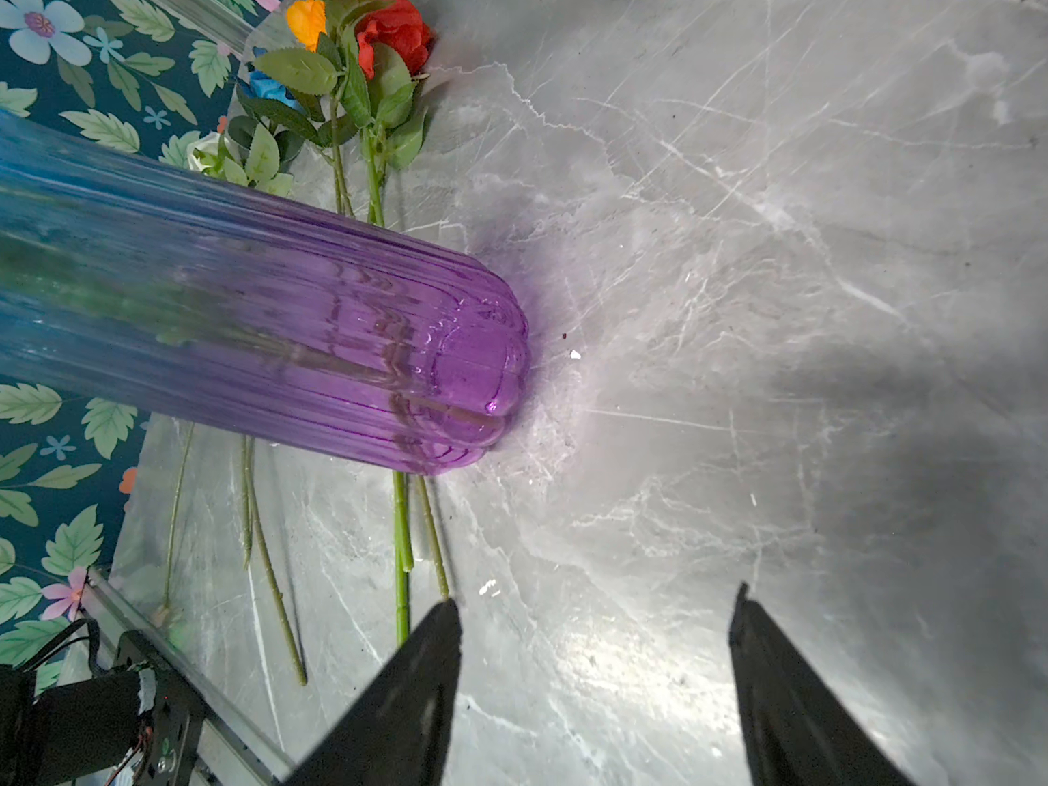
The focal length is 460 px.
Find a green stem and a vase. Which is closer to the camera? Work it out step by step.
Green stem: pixel (172, 542), depth ≈ 45.1 cm
Vase: pixel (108, 275), depth ≈ 14.2 cm
Comparison: 14.2 < 45.1
Closer: vase
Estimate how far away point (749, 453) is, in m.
0.167
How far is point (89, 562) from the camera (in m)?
0.580
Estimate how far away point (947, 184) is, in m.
0.150
